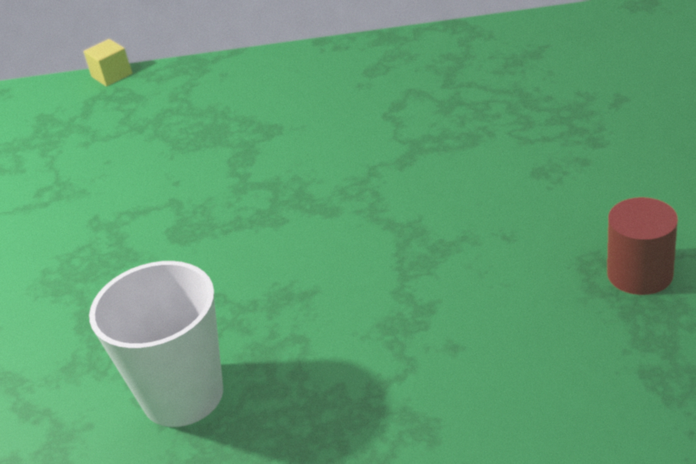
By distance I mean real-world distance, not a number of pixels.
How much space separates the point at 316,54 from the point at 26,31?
2215 mm

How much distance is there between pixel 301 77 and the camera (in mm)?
959

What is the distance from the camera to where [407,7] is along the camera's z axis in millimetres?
2802

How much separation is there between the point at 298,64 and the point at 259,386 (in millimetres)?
393

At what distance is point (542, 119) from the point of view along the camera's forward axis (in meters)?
0.858

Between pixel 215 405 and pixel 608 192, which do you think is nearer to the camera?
pixel 215 405

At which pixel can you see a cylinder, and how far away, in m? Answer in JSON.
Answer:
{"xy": [641, 245], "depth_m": 0.666}

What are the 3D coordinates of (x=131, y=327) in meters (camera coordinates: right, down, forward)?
(-0.133, 0.058, 0.662)

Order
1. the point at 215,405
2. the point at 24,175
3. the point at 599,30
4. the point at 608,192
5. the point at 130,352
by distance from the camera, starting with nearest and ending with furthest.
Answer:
1. the point at 130,352
2. the point at 215,405
3. the point at 608,192
4. the point at 24,175
5. the point at 599,30

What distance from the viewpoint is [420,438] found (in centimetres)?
62.5

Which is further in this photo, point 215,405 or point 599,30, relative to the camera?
point 599,30

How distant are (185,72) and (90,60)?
3.43 inches

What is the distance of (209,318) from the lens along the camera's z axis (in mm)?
620

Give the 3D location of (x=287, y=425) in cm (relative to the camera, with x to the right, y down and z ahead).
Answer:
(-3.6, 11.6, 64.6)

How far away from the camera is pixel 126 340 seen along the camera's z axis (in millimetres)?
660

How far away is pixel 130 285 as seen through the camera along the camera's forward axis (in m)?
0.654

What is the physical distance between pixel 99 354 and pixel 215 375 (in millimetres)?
107

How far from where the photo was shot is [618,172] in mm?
793
